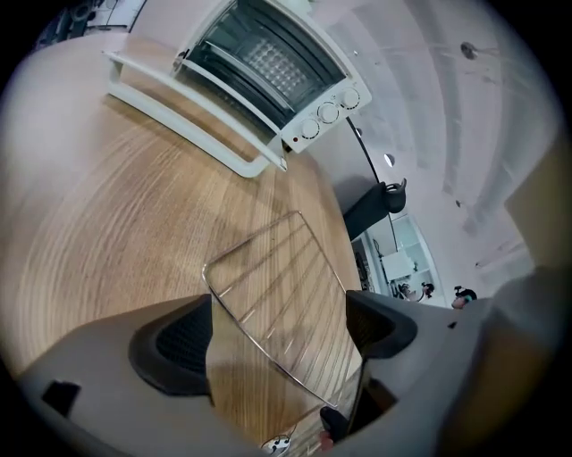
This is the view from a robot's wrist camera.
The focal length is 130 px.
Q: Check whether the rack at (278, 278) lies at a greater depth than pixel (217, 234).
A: Yep.
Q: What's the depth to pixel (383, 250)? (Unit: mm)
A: Its depth is about 1504 millimetres.
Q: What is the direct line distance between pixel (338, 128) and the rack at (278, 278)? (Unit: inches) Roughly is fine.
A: 25 inches
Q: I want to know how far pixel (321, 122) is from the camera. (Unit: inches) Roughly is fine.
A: Estimated at 11 inches.
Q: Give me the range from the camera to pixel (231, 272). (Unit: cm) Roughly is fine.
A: 12 centimetres from the camera.
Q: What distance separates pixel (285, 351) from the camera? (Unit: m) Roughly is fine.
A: About 0.12 metres from the camera.
